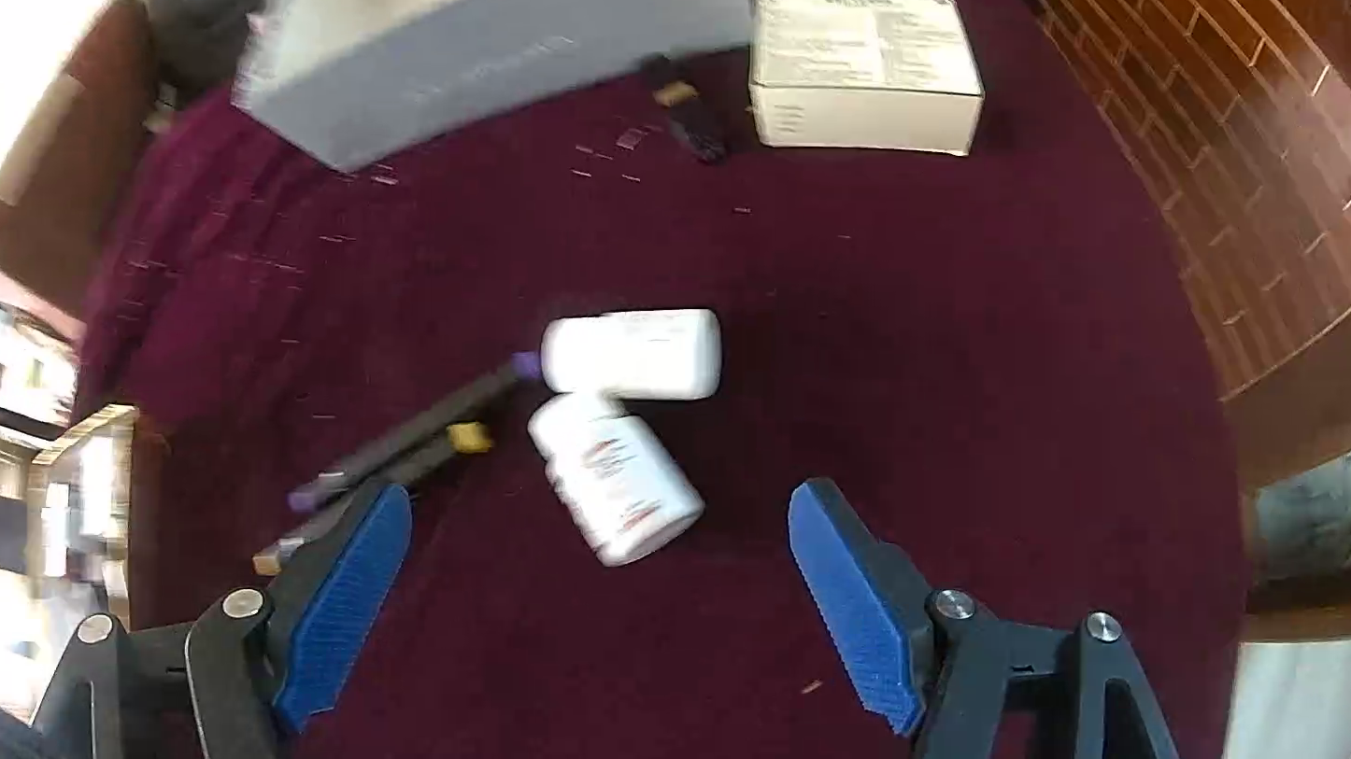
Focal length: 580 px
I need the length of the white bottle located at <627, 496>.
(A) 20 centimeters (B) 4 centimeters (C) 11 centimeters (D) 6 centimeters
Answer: (D) 6 centimeters
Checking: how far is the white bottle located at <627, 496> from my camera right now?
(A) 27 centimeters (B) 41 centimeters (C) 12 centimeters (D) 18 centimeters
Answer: (D) 18 centimeters
